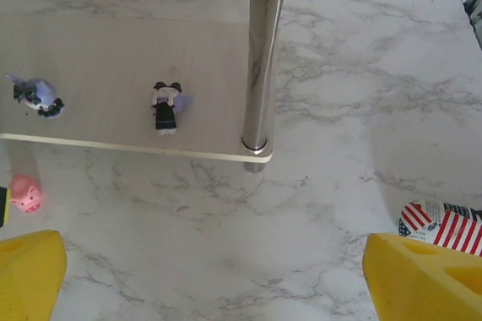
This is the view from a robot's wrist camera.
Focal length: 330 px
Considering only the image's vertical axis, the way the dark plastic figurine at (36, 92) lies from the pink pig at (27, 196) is up.
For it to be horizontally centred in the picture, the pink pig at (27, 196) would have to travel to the right.
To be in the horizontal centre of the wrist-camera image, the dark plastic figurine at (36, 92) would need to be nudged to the right.
